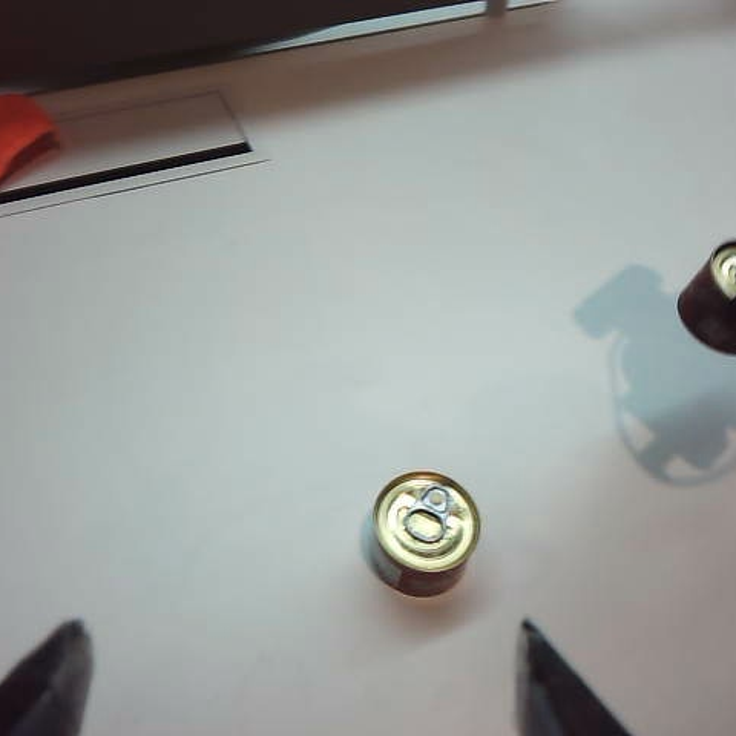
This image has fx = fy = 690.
What's the can at (423,517)'s width?
1) 0.079 m
2) 0.198 m
3) 0.125 m
4) 0.050 m
=> 4
